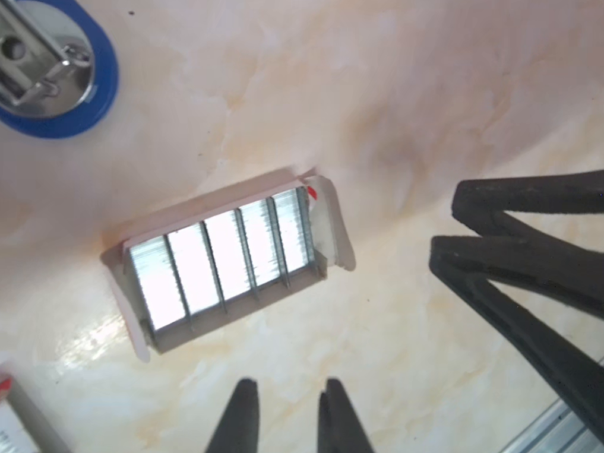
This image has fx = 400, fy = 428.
What is the camera-frame offset (left/right, up/down, forward/back) of the staples at [223, 268] relative to the open card tray at [335, 224]?
Answer: Left 0.044 m / down 0.014 m / back 0.012 m
Looking at this image, is the staples too wide for a gripper whose fingers open to 0.025 m? Reply YES or NO.
Answer: YES
